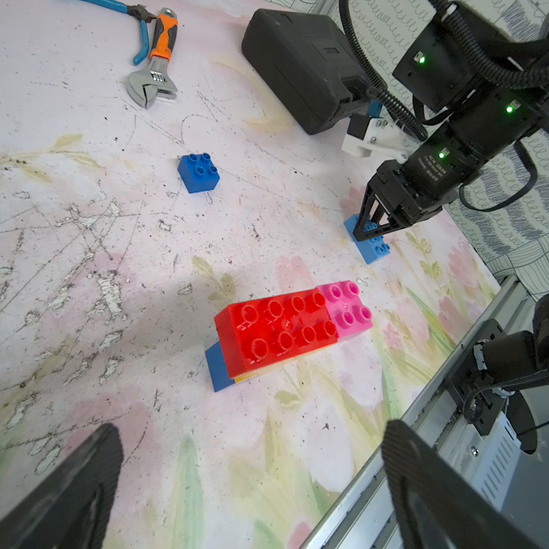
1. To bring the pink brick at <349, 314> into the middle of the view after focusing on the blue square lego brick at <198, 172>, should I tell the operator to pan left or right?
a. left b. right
b
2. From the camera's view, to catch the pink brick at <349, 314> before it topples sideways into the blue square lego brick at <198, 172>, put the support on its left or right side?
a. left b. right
a
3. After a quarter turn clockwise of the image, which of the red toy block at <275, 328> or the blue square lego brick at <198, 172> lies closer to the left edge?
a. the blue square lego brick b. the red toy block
b
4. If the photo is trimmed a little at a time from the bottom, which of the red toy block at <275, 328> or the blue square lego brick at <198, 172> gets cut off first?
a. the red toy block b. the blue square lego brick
a
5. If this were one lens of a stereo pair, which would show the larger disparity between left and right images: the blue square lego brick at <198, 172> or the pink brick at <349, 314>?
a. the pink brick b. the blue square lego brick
a
